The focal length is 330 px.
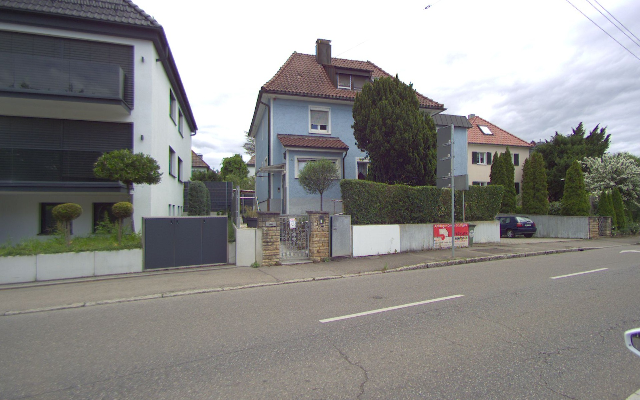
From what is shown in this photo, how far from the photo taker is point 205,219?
8.59 metres

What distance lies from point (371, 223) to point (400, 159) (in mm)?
5363

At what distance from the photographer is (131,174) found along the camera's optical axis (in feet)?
29.6

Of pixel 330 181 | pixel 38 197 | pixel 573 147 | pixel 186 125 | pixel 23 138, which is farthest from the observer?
pixel 573 147

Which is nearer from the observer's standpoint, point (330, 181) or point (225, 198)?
point (330, 181)

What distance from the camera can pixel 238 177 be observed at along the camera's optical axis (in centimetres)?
5004

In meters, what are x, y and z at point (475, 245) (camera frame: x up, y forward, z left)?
(-1.61, 12.82, -5.97)

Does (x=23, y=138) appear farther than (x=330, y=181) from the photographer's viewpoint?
No

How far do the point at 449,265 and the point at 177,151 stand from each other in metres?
15.5

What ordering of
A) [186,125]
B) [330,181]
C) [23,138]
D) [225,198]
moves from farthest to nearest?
[186,125], [225,198], [330,181], [23,138]

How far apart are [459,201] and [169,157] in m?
14.1

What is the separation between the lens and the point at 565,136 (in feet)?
101

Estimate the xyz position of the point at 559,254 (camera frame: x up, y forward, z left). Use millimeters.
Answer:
(-1709, 11104, -8006)

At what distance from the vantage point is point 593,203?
21.4 m

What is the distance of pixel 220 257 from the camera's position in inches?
343

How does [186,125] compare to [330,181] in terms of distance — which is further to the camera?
[186,125]

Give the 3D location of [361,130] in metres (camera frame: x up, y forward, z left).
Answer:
(3.03, 14.40, -1.69)

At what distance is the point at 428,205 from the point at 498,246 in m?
3.34

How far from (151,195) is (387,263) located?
8.84 metres

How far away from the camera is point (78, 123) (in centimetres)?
1117

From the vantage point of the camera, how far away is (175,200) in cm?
1760

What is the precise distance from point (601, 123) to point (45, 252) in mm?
40426

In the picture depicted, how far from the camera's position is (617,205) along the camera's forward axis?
21.3 metres
